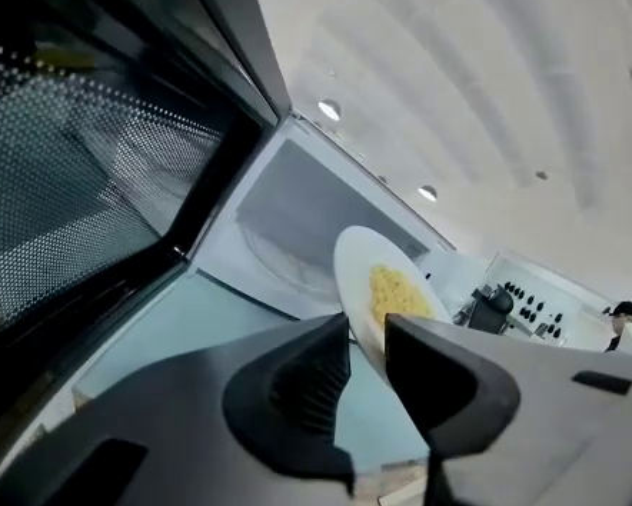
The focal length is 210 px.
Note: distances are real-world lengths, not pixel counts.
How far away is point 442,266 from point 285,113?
0.341 metres

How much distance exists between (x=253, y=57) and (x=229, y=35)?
28 millimetres

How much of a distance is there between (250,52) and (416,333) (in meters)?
0.156

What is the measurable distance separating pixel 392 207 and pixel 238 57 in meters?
0.263

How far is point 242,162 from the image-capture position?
8.64 inches

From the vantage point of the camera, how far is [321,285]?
16.03 inches

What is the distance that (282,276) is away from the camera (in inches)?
13.99

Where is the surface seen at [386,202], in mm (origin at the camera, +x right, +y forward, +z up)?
(99, 286, 71)

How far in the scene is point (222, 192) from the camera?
0.233m

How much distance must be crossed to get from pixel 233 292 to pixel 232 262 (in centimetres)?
5.4

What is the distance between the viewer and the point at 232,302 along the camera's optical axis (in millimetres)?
323

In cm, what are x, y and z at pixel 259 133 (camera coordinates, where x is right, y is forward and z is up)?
(-6.1, 19.6, 11.5)

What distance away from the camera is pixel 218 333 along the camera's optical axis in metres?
0.264

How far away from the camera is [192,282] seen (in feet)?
0.983

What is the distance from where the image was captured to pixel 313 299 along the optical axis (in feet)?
1.207

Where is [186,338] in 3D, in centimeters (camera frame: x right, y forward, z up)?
(-14.3, 23.1, -9.6)

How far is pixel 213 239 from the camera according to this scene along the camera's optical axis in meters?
0.285
